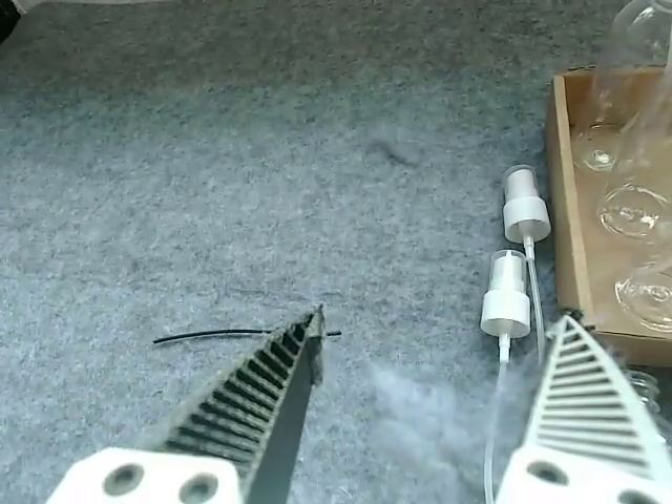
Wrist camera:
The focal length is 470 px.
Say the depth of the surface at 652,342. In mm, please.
Looks like 196 millimeters.
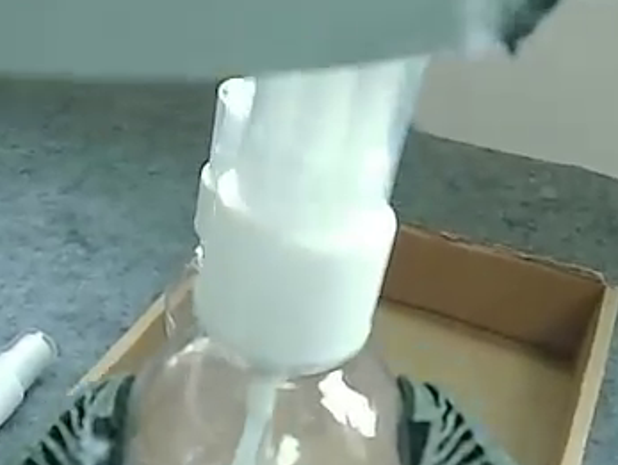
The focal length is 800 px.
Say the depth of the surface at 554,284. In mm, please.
Looks like 323 millimeters.
